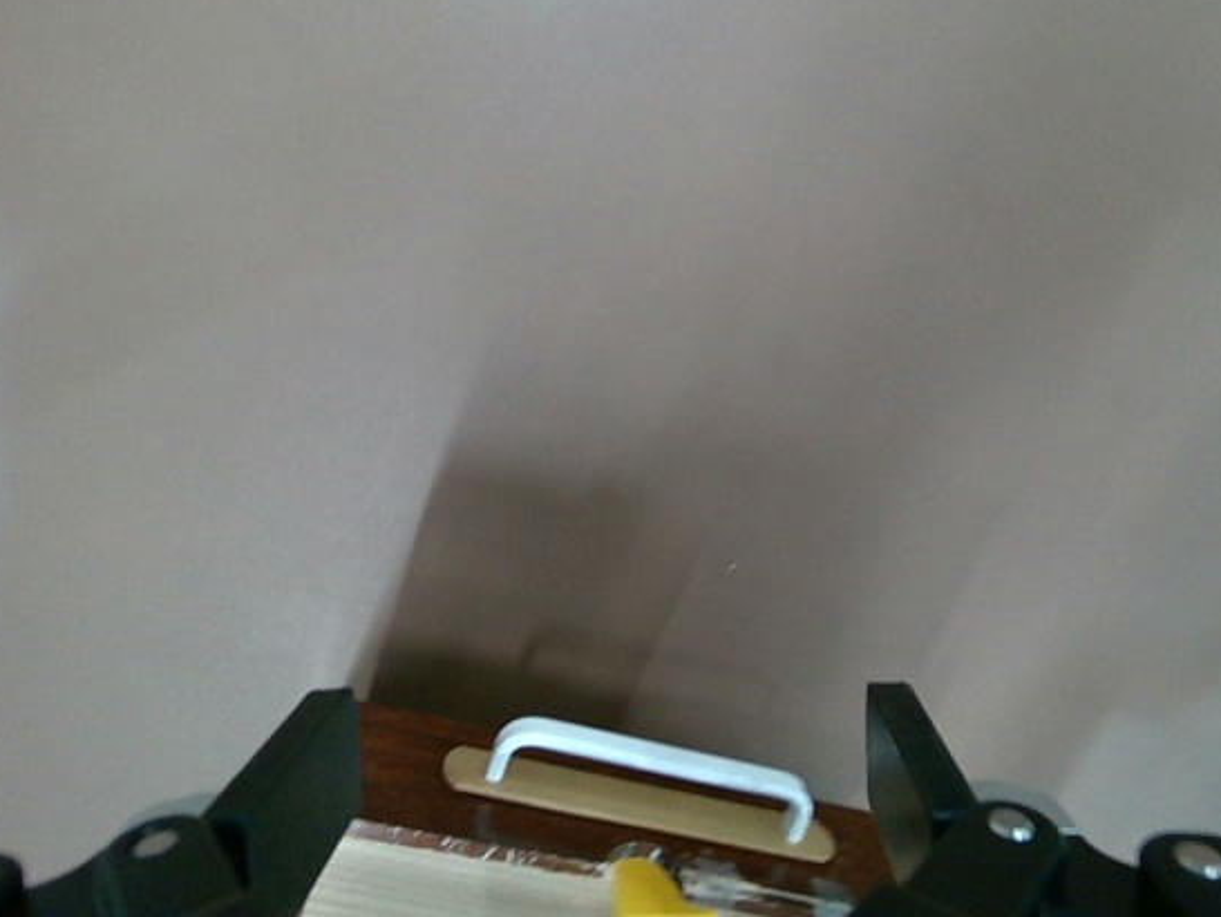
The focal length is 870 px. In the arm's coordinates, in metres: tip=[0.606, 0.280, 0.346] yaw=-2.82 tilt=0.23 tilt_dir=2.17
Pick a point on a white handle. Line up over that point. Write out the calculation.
White handle: pixel (533, 732)
Where the gripper would land: (604, 289)
Gap right in the image ≈ -0.040 m
Gap up in the image ≈ -0.177 m
Image right, in the arm's axes = (cos(yaw), sin(yaw)) = (cos(-2.82), sin(-2.82)) = (-0.949, -0.316)
Image up, in the arm's axes = (-sin(yaw), cos(yaw)) = (0.316, -0.949)
Move = gap right · image right + gap up · image up = -0.040 · (-0.949, -0.316) + (-0.177) · (0.316, -0.949) = (-0.018, 0.181) m
Target = tip + move = (0.606, 0.280) + (-0.018, 0.181) = (0.588, 0.461) m
Length of the move = √((-0.018)² + 0.181²) = 0.182 m
Lined up before the move (within 0.02 m)? 0.182 ≥ 0.02, so no
